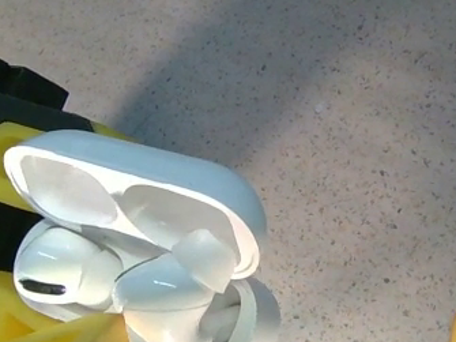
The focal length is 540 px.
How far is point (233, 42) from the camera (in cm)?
46.5
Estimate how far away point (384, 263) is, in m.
0.36
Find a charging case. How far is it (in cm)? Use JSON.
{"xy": [131, 196], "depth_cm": 10.4}
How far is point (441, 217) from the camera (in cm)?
35.7
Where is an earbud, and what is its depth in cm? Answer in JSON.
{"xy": [61, 269], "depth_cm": 10.8}
